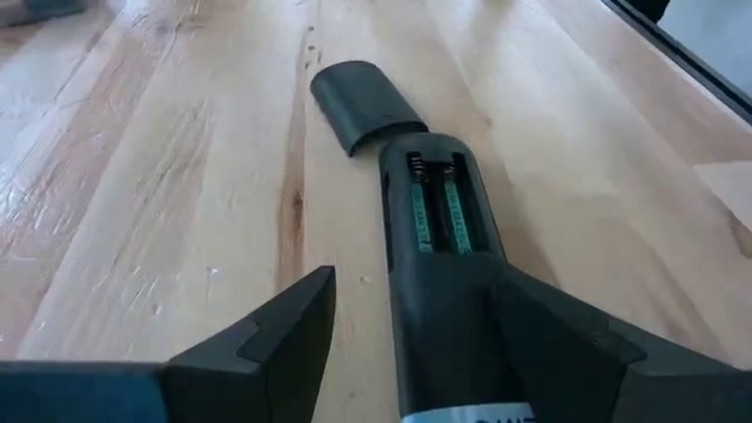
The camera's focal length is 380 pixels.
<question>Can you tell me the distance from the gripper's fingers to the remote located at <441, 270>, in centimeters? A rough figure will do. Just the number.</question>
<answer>1</answer>
